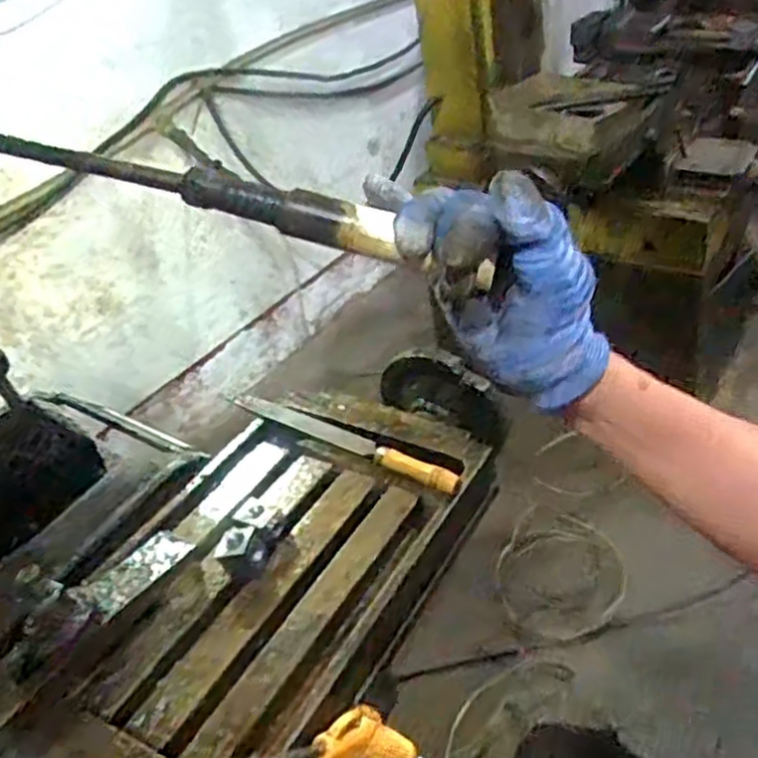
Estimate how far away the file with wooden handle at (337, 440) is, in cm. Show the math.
Opposite edges: (236, 399), (458, 487)
Real size ~ 22.3 cm
Size in the image = sqrt((458 - 236)**2 + (487 - 399)**2) = 239 px
Focal length ~ 740 px
Depth = focal length * real size / size in the image = 740 * 22.3 / 239 = 69.0 cm
